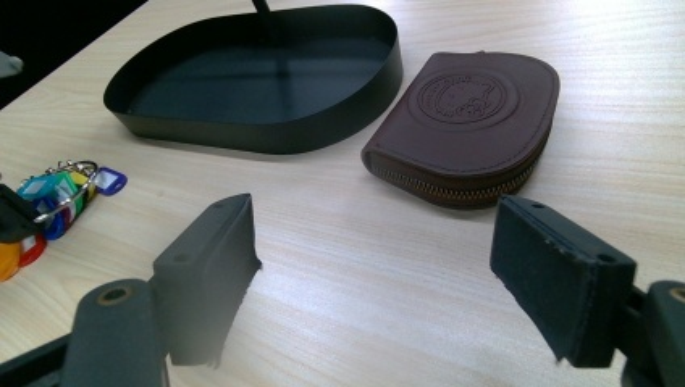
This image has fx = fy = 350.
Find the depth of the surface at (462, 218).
roughly 18.2 cm
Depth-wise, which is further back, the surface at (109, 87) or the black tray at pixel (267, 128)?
the surface at (109, 87)
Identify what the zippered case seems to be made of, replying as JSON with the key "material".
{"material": "leather or faux leather"}
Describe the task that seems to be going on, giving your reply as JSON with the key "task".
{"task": "possibly reaching for the brown zippered case, perhaps to pick it up and place it in the tray"}
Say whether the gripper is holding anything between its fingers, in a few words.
No, it's empty.
